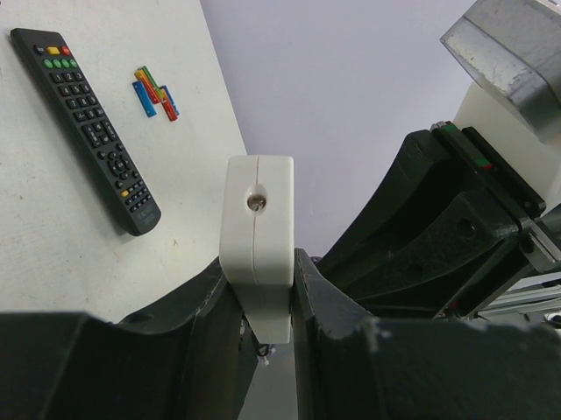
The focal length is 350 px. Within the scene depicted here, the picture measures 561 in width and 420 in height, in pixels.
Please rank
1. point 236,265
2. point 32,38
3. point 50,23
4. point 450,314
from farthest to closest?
point 50,23
point 32,38
point 450,314
point 236,265

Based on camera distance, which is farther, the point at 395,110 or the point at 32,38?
the point at 395,110

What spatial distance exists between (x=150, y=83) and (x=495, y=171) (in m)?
0.408

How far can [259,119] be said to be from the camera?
805mm

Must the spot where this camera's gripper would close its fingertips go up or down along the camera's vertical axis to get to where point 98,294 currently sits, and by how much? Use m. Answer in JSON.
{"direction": "down", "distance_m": 0.049}

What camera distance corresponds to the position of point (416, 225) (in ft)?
0.576

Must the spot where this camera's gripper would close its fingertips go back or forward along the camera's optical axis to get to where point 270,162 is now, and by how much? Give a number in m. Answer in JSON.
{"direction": "back", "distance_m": 0.049}

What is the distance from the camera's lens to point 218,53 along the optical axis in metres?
0.788

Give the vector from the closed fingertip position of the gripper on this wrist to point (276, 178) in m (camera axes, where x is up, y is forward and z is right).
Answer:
(0.027, -0.052, 0.004)

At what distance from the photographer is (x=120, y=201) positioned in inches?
11.77

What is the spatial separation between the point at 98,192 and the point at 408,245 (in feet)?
0.884

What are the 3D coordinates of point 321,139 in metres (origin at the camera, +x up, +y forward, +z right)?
(0.171, 0.792, 0.098)

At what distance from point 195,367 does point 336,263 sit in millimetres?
128

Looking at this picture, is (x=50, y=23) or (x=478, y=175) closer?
(x=478, y=175)

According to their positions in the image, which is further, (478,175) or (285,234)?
(478,175)

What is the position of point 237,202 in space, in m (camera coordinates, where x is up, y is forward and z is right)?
(0.003, 0.094, -0.011)

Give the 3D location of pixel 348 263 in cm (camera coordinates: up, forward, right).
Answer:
(-2.7, 18.4, 3.7)

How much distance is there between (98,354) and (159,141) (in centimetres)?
42.9

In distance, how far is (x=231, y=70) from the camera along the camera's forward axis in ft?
2.598

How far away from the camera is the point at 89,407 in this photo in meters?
0.036

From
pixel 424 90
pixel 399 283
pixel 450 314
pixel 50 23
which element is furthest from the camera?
pixel 424 90

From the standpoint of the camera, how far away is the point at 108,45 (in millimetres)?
376

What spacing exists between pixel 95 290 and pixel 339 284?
0.672 feet

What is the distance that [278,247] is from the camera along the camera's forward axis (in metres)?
0.089

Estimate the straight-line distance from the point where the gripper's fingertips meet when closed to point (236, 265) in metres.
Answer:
0.060

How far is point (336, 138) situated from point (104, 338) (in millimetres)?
785

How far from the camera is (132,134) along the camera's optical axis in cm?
38.1
